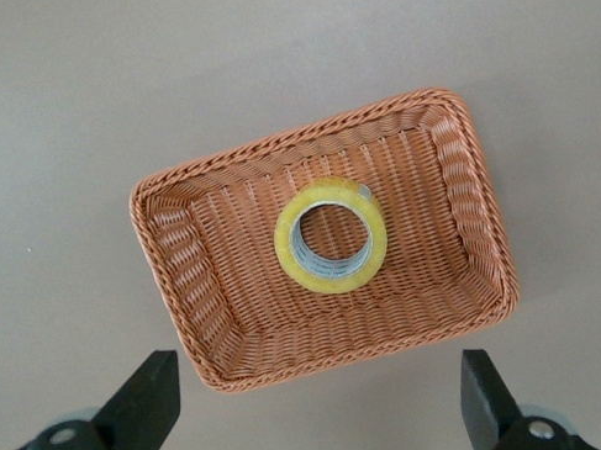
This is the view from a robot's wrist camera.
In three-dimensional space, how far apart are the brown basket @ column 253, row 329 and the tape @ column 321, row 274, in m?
0.129 m.
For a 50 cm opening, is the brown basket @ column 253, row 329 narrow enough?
Yep.
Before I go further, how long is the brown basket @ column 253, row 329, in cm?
34.2 cm.
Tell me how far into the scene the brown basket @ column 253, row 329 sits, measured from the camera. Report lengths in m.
0.546 m.
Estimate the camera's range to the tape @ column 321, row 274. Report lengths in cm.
48.2 cm.
